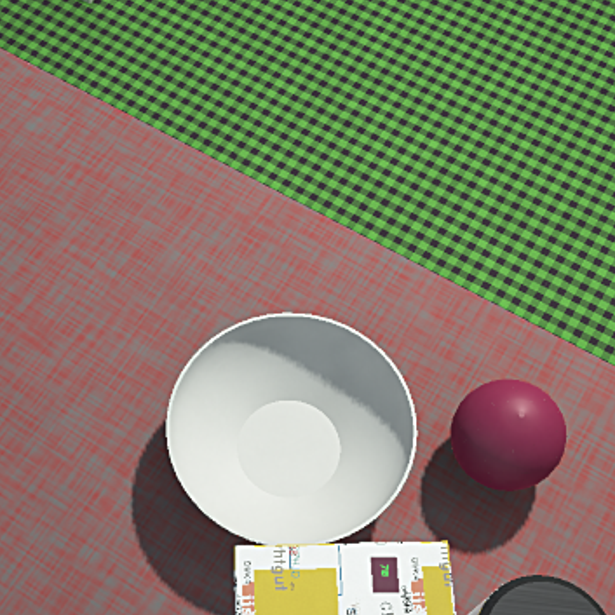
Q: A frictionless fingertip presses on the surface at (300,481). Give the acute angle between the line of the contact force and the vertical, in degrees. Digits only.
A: 0
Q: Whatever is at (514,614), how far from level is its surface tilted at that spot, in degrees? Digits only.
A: 0
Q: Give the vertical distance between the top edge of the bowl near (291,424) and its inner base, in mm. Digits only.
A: 42
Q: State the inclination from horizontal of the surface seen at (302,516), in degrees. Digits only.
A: 36
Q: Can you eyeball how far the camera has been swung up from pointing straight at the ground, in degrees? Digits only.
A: 28
